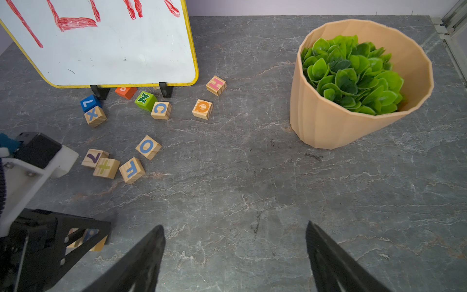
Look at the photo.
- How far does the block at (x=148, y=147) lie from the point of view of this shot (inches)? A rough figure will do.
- Approximately 11 inches.
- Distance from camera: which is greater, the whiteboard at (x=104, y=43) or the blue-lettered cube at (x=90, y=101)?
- The blue-lettered cube.
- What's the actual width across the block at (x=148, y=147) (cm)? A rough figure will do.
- Approximately 3 centimetres.
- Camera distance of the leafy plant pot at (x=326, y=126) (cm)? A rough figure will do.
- Approximately 20 centimetres.
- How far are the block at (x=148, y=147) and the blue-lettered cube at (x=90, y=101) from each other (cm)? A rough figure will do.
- Approximately 18 centimetres.
